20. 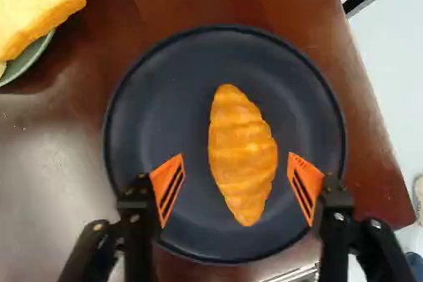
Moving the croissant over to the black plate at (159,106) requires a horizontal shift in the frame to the left.
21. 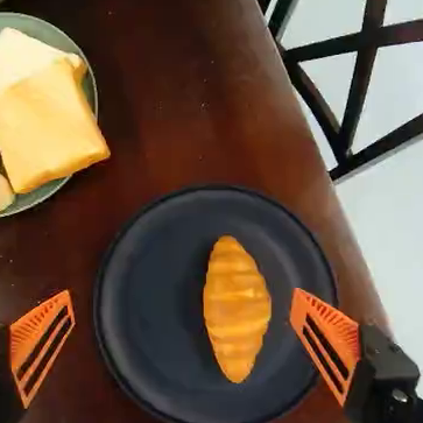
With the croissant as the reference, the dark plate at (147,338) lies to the left in the picture.
